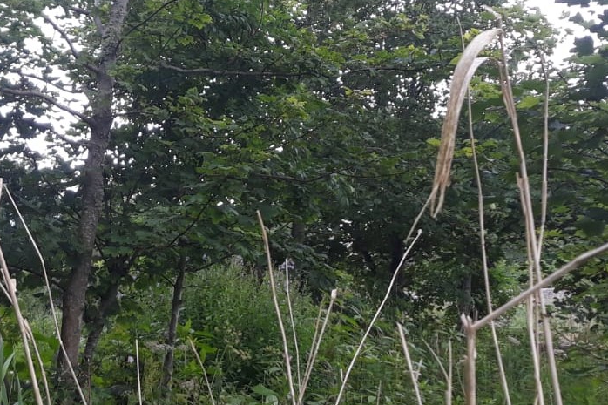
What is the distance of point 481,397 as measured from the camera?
136 inches

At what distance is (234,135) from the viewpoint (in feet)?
12.7

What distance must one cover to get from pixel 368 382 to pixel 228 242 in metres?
1.06

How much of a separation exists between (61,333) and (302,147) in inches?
56.3

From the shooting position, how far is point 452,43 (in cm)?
411

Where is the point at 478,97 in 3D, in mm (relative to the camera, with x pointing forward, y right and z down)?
(3165, 610, -374)

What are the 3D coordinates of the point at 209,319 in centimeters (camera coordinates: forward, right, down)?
(558, -65, 80)

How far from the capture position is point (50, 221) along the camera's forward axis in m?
3.56

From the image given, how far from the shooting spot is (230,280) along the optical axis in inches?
255

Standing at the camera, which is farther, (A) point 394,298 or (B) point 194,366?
(A) point 394,298

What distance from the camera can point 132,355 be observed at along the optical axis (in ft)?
14.1

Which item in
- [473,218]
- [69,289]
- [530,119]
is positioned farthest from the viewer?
[473,218]

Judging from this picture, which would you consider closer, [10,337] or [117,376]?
[10,337]

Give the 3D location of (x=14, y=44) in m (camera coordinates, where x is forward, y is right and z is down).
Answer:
(3.49, -1.26, -0.69)

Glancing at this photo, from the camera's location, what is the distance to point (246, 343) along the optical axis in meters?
5.37

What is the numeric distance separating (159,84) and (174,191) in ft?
1.71

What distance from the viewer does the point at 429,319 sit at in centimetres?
577

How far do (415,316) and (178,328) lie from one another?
1980 mm

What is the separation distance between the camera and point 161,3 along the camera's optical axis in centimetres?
395

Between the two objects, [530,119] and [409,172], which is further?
[409,172]

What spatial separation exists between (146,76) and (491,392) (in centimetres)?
211

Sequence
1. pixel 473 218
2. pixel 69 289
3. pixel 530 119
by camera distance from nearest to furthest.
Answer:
pixel 530 119, pixel 69 289, pixel 473 218

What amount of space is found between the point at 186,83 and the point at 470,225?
1.81 meters
